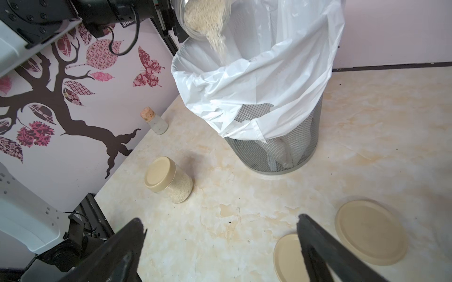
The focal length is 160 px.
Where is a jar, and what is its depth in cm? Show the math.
Pixel: (167, 179)
Endpoints: (150, 164), (186, 198)
Span in pixels = √((186 - 150)² + (198 - 164)²) = 50 px
True span ≈ 12.8 cm
Distance = focal length · true span / span in pixels = 160 · 12.8 / 50 = 41.0 cm
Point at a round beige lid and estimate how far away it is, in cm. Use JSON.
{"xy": [369, 229], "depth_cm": 25.1}
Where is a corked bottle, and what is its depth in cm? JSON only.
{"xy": [159, 125], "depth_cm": 68.0}
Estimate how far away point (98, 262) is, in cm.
6.4
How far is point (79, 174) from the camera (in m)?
0.646
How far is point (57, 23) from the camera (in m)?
0.218
